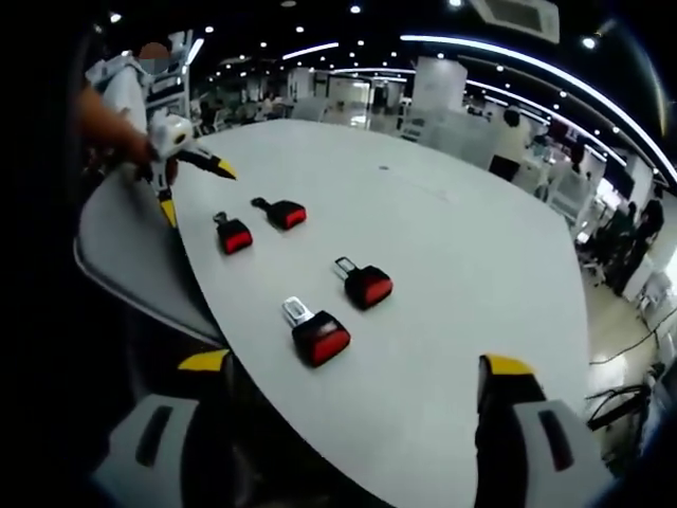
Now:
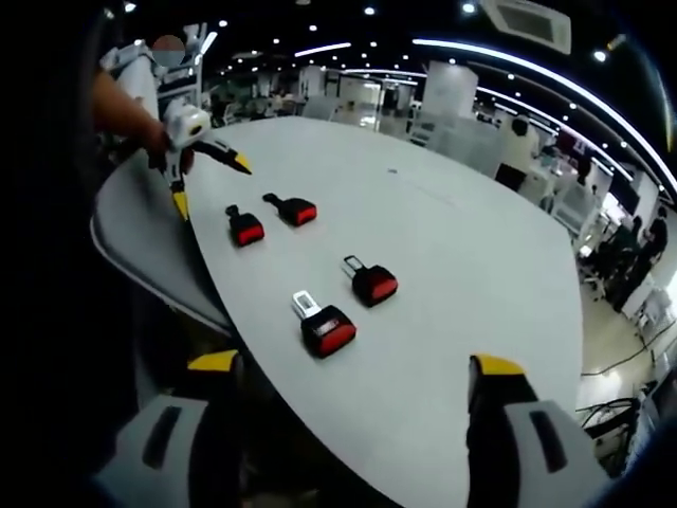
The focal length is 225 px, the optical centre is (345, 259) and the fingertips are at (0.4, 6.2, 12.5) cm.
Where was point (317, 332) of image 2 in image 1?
[310, 339]
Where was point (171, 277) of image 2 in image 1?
[158, 291]
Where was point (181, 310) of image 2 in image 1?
[168, 325]
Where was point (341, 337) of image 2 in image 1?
[334, 343]
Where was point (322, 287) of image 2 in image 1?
[313, 292]
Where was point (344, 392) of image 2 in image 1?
[340, 400]
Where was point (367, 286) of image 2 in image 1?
[360, 288]
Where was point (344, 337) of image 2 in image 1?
[338, 343]
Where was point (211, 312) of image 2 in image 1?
[199, 324]
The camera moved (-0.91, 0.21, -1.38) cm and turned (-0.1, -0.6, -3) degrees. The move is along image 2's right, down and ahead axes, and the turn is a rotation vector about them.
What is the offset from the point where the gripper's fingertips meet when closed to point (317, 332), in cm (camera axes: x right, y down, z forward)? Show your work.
Same point in image 1: (310, 339)
Lens distortion: small
Without the rotation = (310, 339) rotated by (0.1, 0.6, 3) degrees = (308, 337)
Disparity in x = 308 - 317 = -9 px, too small to triangulate
Depth ≈ 22.7 cm
Right of the camera ≈ -2.9 cm
Down from the camera ≈ 7.6 cm
From the fingertips = (right, down, depth) - fingertips = (-2.9, 7.6, 22.7) - (0.4, 6.2, 12.5) = (-3.3, 1.4, 10.2) cm
Is that point where the fingertips would close? no
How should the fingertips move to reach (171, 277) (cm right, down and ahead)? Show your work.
Same point in image 1: (158, 291)
Lens distortion: too large to triangulate
Depth ≈ 20.2 cm
Right of the camera ≈ -20.0 cm
Down from the camera ≈ 2.1 cm
From the fingertips = (right, down, depth) - fingertips = (-20.0, 2.1, 20.2) - (0.4, 6.2, 12.5) = (-20.4, -4.1, 7.7) cm
Is that point where the fingertips would close? no
